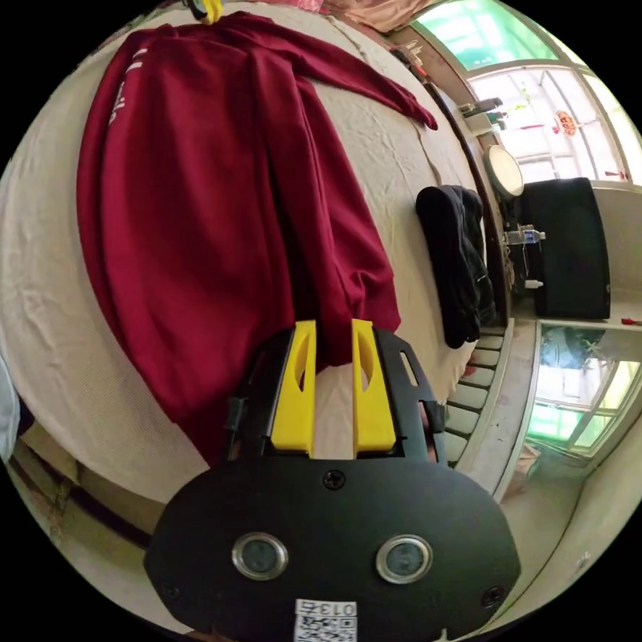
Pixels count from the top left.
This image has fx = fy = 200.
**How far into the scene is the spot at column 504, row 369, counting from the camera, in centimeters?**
65.2 cm

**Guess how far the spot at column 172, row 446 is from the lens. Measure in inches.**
5.1 in

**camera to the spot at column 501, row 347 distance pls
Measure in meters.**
0.743 m

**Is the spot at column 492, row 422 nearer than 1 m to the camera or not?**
Yes

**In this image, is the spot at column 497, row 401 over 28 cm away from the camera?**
Yes

